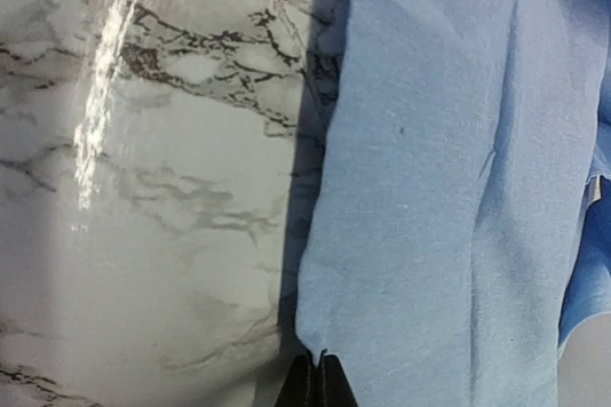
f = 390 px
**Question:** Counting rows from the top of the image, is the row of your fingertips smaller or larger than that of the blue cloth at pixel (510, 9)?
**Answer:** Larger.

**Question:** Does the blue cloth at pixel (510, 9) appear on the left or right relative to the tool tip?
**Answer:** Right.

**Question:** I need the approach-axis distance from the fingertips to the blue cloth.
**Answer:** 9.0 cm.

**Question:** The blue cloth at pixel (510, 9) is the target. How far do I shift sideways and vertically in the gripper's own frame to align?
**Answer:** Right by 8.0 cm, up by 9.1 cm.

